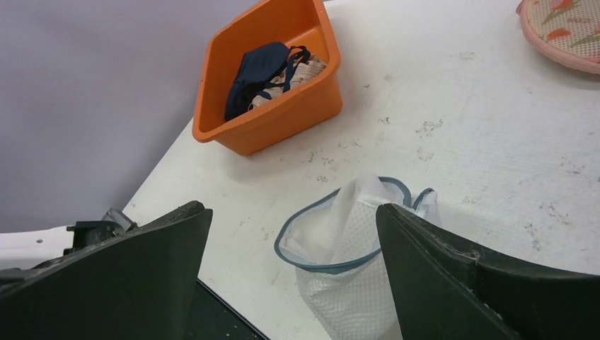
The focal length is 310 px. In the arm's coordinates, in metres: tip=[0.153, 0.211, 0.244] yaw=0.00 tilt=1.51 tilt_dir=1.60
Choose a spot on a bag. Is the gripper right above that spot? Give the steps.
Bag: pixel (359, 304)
Spot straight below the gripper: (404, 307)
Offset right in the image ≈ -0.021 m
Offset up in the image ≈ -0.013 m
Image right, in the arm's axes = (cos(yaw), sin(yaw)) = (cos(0.00), sin(0.00)) = (1.000, 0.000)
Image up, in the arm's axes = (-sin(yaw), cos(yaw)) = (0.000, 1.000)
Move = offset right × image right + offset up × image up = -0.021 × (1.000, 0.000) + (-0.013) × (0.000, 1.000) = (-0.021, -0.013) m
Target = tip + move = (0.153, 0.211) + (-0.021, -0.013) = (0.132, 0.198) m
Length of the move = √((-0.021)² + (-0.013)²) = 0.025 m
Lined up (within 0.02 m)? 0.025 ≥ 0.02, so no
